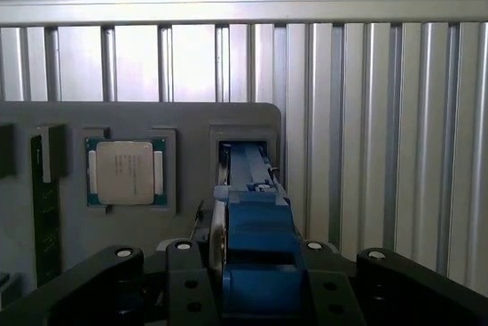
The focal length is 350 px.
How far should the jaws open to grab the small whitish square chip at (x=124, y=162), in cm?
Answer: Approximately 3.6 cm.
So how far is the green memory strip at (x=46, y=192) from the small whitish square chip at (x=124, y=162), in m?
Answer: Approximately 0.055 m.
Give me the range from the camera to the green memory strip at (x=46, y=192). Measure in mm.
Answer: Approximately 227 mm.
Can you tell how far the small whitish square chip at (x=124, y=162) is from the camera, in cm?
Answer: Approximately 22.5 cm.
